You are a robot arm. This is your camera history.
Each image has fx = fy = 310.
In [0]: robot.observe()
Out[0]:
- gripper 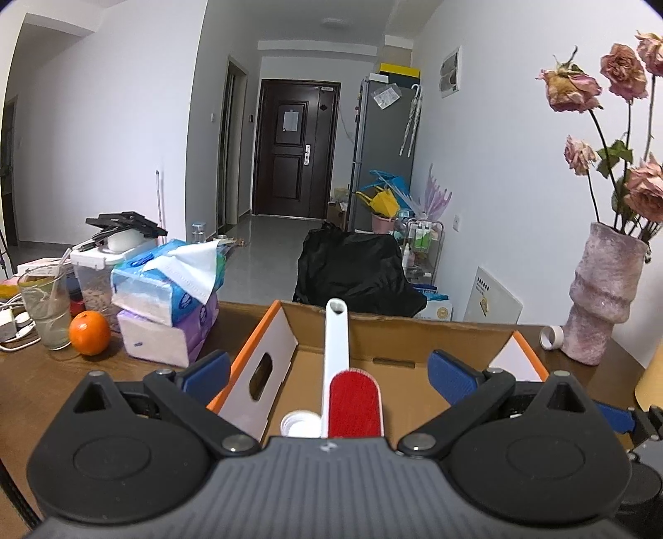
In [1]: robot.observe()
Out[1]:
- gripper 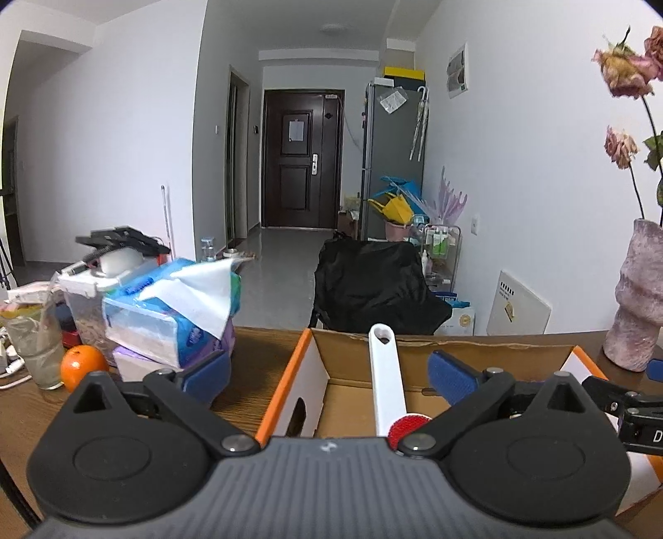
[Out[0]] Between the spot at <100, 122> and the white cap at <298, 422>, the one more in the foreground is the white cap at <298, 422>.
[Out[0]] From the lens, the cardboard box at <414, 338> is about 0.39 meters away.
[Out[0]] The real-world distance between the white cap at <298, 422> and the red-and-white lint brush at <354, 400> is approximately 0.07 meters.
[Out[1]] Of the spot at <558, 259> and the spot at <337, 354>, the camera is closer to the spot at <337, 354>.
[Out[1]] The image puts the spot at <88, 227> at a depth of 2.36 meters.
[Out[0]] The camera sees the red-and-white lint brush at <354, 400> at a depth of 0.27 meters.
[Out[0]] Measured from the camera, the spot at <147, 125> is 2.11 meters away.
